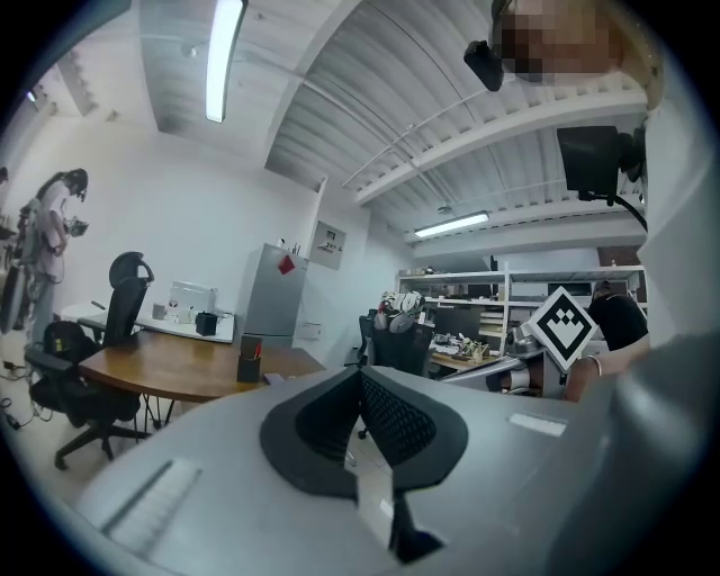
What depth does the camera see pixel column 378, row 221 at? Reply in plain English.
The z-distance from the camera to pixel column 378, row 221 is 128.4 inches.
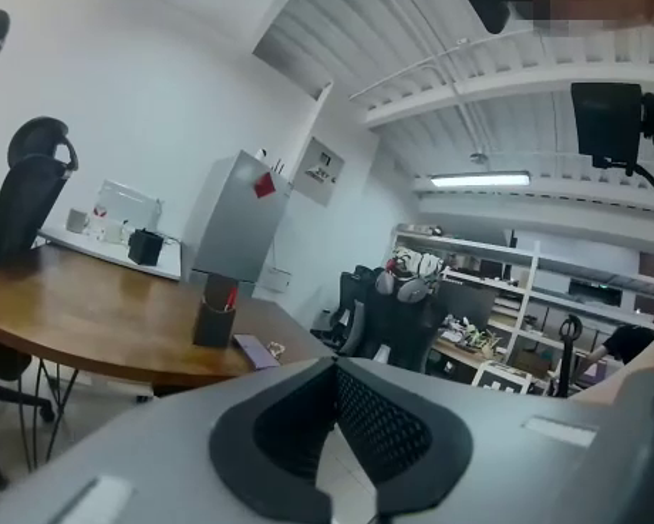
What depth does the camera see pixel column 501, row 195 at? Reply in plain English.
The z-distance from the camera to pixel column 501, row 195 is 107.6 inches.
